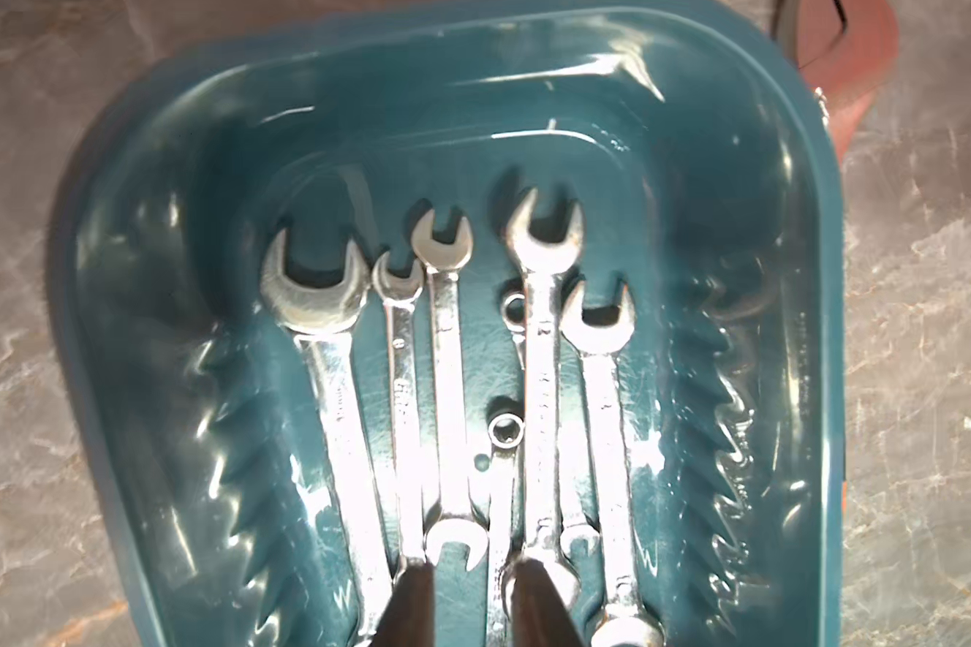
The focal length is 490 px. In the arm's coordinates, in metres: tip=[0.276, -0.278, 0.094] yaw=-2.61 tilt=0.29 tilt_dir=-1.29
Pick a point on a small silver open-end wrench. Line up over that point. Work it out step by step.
Small silver open-end wrench: pixel (398, 289)
Where the gripper would land: (457, 413)
Error right in the image ≈ -0.019 m
Error up in the image ≈ 0.043 m
Image right, in the arm's axes = (cos(yaw), sin(yaw)) = (cos(-2.61), sin(-2.61)) = (-0.862, -0.507)
Image up, in the arm's axes = (-sin(yaw), cos(yaw)) = (0.507, -0.862)
Move = error right × image right + error up × image up = -0.019 × (-0.862, -0.507) + 0.043 × (0.507, -0.862) = (0.038, -0.027) m
Target = tip + move = (0.276, -0.278) + (0.038, -0.027) = (0.314, -0.305) m
Length of the move = √(0.038² + (-0.027)²) = 0.047 m
Lined up already (within 0.02 m)? 0.047 ≥ 0.02, so no
